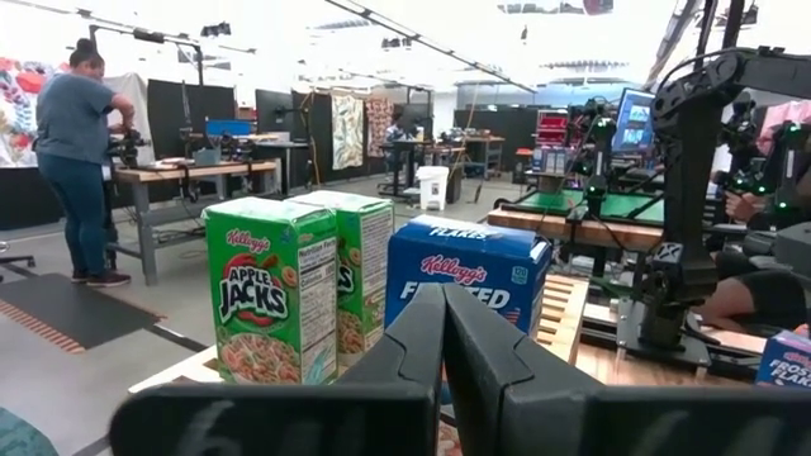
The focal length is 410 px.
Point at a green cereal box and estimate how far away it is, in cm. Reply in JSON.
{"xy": [271, 238], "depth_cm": 24.0}
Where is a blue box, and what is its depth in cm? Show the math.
Position in the image: (491, 259)
Endpoints: (388, 270), (544, 278)
Size in the image = √((544 − 388)² + (278 − 270)²) = 156 px
True size ≈ 7.5 cm
Depth = focal length × true size / size in the image = 410 × 7.5 / 156 = 19.7 cm
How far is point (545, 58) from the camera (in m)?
5.23
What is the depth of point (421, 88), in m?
5.52
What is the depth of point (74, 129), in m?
2.62
